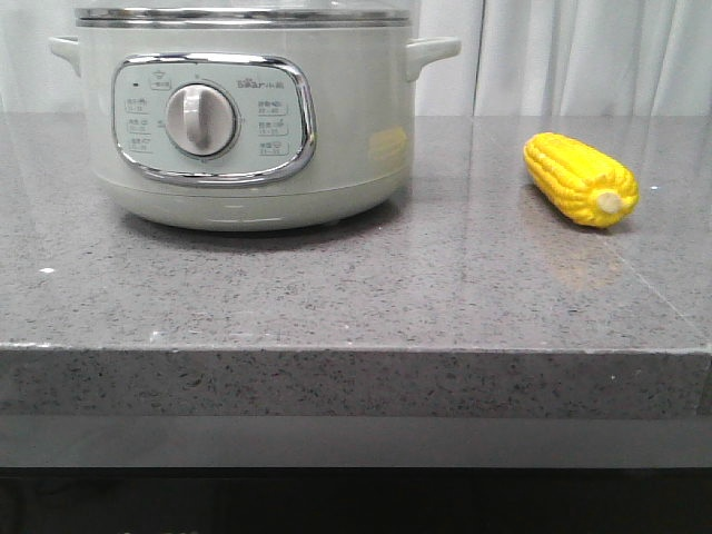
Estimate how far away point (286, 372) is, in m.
0.257
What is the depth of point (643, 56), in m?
0.832
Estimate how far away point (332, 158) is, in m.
0.340
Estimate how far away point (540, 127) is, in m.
0.846
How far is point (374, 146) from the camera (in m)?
0.359
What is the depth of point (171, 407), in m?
0.265
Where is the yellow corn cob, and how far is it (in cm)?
(585, 185), 36.6 cm
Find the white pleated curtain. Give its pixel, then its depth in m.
(514, 58), 0.813 m
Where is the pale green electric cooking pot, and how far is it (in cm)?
(195, 128), 29.7 cm
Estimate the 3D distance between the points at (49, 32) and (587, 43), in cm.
78.0
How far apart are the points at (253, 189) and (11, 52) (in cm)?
70.2
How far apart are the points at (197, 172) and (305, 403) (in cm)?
14.8
